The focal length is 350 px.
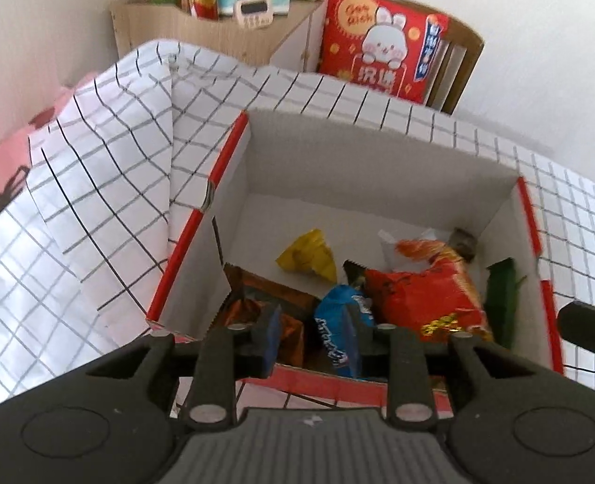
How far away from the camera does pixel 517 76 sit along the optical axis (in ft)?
2.903

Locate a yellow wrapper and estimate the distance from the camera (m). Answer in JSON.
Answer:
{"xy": [308, 254], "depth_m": 0.296}

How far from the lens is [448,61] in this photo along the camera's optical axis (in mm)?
890

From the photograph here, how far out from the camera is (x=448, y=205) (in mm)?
337

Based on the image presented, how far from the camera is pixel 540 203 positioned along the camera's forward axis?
0.417 m

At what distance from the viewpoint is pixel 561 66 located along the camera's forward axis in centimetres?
78.8

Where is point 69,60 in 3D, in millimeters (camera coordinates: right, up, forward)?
(-414, 318, 468)

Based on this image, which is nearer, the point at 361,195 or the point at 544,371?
the point at 544,371

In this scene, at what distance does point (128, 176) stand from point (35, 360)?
0.760 feet

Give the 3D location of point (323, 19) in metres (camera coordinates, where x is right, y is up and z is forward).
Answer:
(0.065, 0.600, 0.814)

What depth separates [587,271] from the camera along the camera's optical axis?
35.5 cm

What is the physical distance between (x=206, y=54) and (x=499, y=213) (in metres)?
0.501

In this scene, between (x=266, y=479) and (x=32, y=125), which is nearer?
(x=266, y=479)

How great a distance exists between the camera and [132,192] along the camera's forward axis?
36.2 cm

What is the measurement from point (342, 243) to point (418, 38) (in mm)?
781

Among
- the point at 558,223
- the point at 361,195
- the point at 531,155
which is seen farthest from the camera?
the point at 531,155

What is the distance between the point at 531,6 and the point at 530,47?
0.471ft

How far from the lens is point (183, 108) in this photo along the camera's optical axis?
1.460 ft

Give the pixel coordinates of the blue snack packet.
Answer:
(339, 327)
